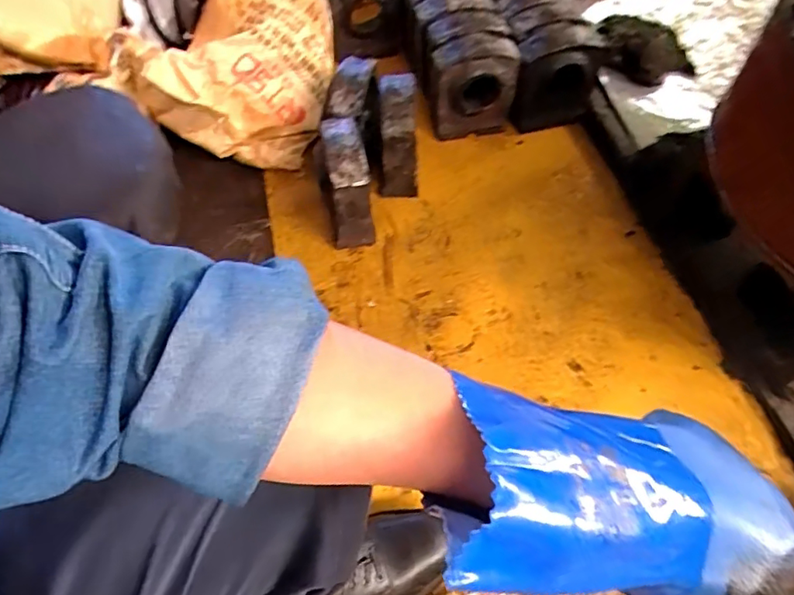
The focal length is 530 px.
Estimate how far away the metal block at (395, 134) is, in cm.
97.5
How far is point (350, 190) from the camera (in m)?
0.89
